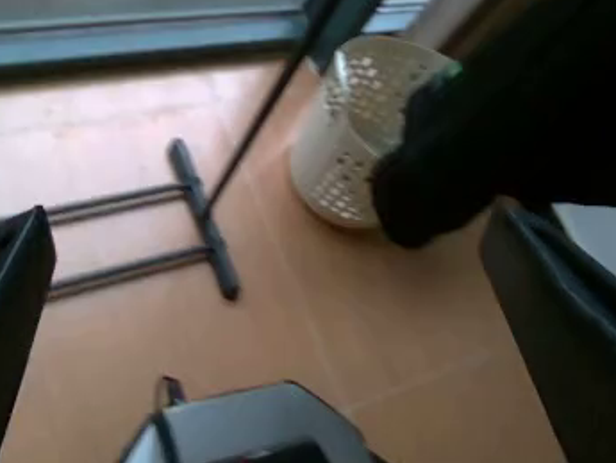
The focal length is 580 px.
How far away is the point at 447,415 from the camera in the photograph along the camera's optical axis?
1.365m

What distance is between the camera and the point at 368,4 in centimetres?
146.1

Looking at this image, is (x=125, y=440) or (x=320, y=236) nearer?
(x=125, y=440)

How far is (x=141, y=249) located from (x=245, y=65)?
0.612 metres

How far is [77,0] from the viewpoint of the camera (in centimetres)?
124.6

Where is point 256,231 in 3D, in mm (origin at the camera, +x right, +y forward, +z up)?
(-122, 1344, 1)

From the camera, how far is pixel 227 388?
3.810ft

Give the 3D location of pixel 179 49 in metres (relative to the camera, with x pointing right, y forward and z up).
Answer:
(-0.314, 1.402, 0.444)

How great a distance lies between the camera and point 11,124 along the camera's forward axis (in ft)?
3.863

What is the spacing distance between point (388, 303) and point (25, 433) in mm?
846

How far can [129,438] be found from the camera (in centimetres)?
103.7

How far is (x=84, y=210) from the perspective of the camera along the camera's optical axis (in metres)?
1.176

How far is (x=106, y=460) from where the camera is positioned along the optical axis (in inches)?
39.47

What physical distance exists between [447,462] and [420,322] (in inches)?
12.50

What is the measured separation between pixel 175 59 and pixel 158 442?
0.962 m

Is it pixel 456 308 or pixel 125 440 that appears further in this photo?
pixel 456 308

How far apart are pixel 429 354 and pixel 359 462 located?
0.501m

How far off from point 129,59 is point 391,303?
850 millimetres

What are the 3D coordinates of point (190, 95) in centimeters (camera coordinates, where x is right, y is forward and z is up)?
(-29.0, 141.6, 33.4)

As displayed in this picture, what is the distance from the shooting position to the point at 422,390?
1363mm

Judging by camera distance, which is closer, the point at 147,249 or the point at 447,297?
the point at 147,249
